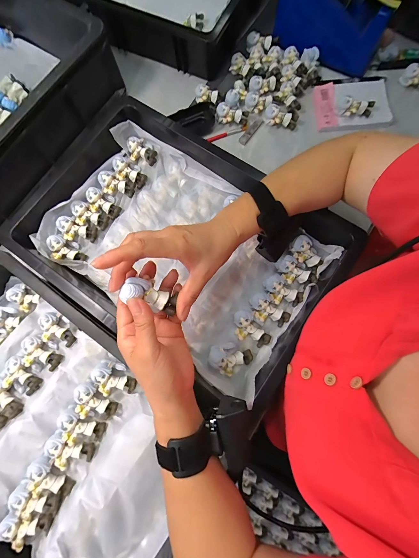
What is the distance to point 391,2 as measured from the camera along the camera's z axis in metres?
0.364

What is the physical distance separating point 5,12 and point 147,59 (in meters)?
0.313

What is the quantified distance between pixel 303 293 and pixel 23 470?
0.470 metres

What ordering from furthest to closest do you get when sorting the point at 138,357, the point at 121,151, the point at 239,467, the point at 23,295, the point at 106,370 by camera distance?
the point at 121,151 → the point at 23,295 → the point at 106,370 → the point at 239,467 → the point at 138,357

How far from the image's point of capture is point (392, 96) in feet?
1.454

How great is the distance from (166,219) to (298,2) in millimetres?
422

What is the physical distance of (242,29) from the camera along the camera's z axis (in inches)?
19.24

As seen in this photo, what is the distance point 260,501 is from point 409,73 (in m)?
1.059

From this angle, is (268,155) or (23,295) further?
(268,155)

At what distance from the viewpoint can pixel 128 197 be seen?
436mm

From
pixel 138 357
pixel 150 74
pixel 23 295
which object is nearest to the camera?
pixel 138 357

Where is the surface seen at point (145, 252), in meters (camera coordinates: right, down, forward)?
(-0.060, -0.024, 0.228)

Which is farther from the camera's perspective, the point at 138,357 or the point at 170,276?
the point at 170,276

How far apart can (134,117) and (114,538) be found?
0.619 m

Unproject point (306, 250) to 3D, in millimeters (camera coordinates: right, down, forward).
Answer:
(151, -44, 381)

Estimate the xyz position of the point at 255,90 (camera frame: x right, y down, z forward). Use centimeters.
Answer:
(9.0, -36.8, 48.1)

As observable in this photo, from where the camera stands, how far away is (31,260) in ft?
1.151

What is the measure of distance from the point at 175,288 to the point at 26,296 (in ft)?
0.875

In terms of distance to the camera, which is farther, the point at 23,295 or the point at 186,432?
the point at 23,295

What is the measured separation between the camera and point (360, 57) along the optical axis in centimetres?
45.4

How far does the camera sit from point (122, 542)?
32.2cm

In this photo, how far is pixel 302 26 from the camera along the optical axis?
44.8cm

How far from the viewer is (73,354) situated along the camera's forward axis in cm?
35.7
